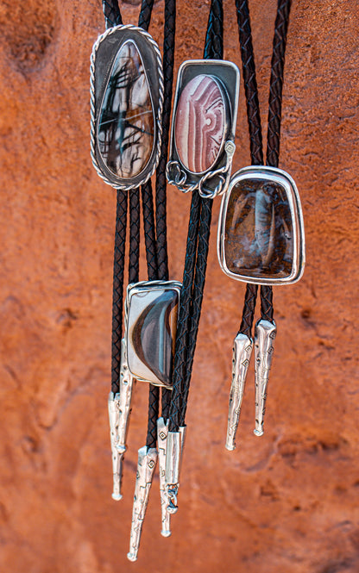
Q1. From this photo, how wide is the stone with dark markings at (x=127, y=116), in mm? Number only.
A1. 22

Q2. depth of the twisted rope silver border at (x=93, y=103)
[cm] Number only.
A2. 30.3

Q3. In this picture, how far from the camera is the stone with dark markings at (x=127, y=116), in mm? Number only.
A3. 299

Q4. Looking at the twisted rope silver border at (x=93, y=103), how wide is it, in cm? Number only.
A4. 3.1

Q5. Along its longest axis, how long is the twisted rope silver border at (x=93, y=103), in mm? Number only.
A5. 71

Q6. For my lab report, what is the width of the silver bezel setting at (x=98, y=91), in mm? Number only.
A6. 30

